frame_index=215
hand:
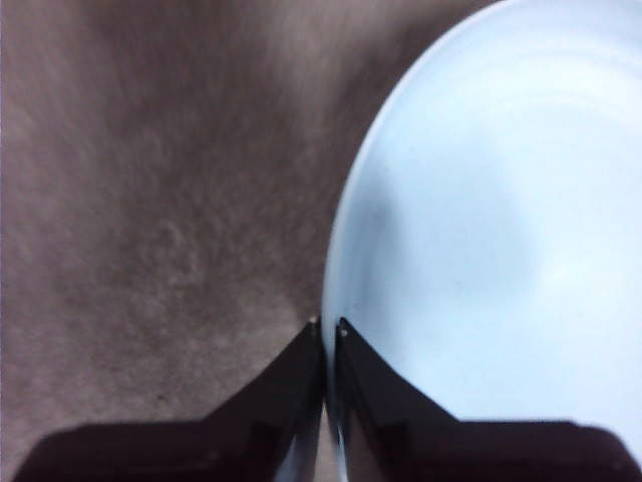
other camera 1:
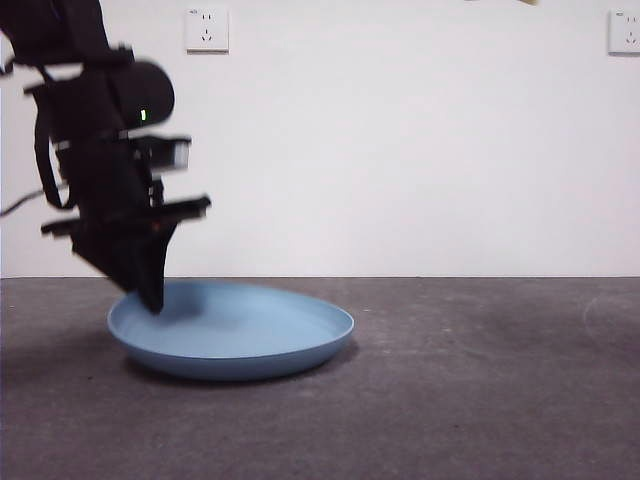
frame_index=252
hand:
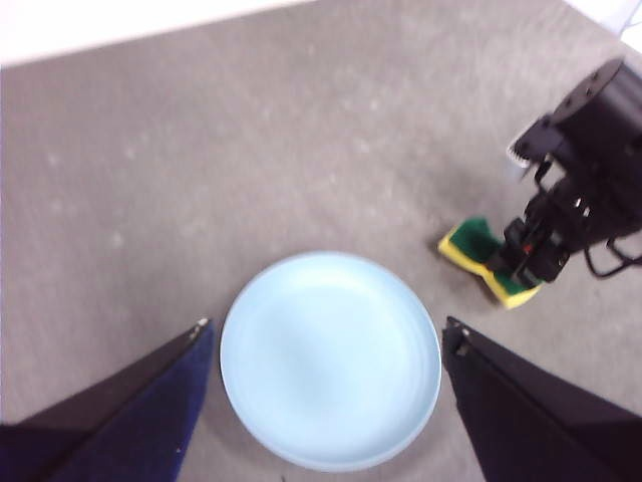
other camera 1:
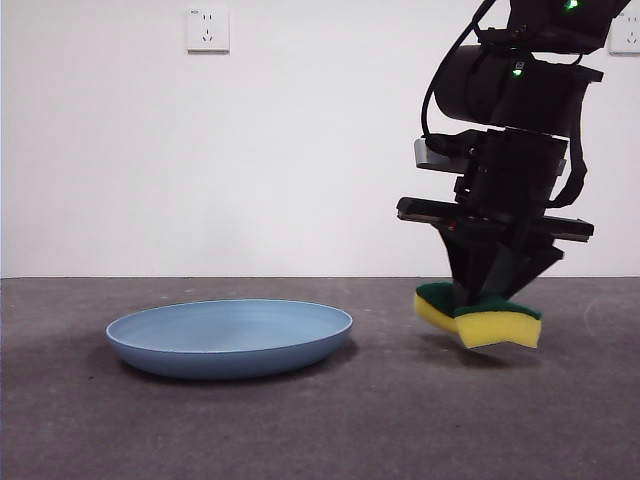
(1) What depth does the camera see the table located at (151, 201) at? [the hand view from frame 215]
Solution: 17.0 centimeters.
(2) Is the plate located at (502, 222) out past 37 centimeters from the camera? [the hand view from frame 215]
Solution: No.
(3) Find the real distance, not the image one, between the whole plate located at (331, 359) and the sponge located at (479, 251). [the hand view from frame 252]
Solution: About 20.1 centimeters apart.
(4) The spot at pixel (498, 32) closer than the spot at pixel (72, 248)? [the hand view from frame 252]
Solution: No.
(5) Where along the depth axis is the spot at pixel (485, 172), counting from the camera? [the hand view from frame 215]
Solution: About 16.9 centimeters from the camera.
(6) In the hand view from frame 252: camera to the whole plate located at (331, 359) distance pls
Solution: Somewhere near 43.4 centimeters.
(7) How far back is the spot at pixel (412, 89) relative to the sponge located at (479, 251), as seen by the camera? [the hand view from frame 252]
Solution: Around 20.5 centimeters deeper.
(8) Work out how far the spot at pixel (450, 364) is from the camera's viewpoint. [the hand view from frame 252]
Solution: Roughly 10.0 centimeters.
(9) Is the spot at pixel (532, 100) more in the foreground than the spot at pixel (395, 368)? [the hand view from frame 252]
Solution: No.
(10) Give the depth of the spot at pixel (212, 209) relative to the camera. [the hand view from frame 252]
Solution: 52.6 centimeters from the camera.
